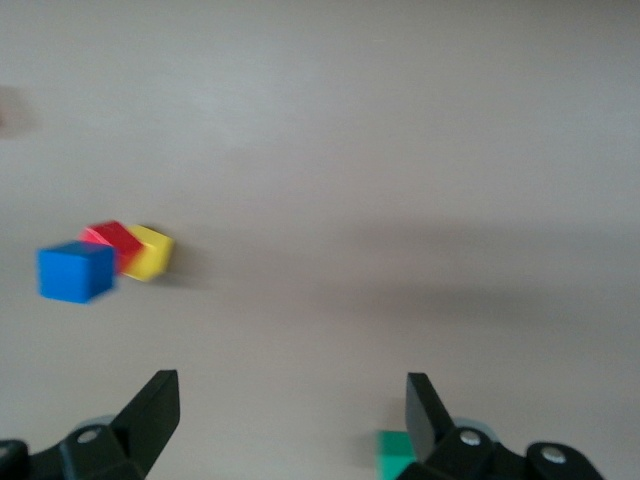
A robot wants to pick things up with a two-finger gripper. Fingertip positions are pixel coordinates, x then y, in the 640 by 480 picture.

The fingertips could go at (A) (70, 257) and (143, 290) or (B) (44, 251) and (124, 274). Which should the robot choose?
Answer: B

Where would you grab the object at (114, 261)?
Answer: [[68, 229], [107, 303]]

